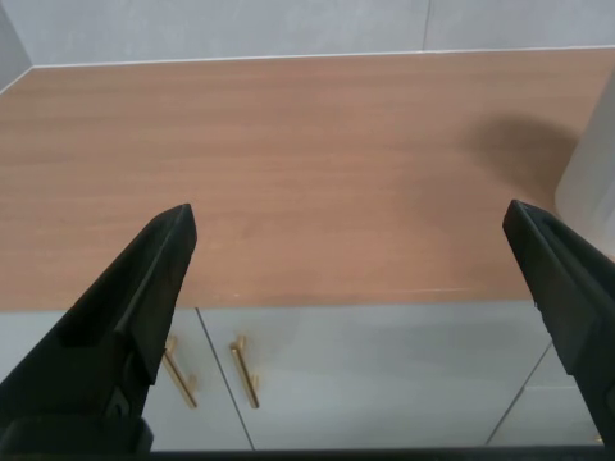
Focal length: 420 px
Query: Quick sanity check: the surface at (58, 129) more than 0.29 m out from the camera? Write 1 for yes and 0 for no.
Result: 1
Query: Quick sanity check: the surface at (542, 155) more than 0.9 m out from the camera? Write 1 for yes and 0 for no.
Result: 0
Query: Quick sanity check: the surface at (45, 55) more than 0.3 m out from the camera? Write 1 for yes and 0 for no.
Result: 1
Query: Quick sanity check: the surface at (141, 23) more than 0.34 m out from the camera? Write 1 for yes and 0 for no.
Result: 1
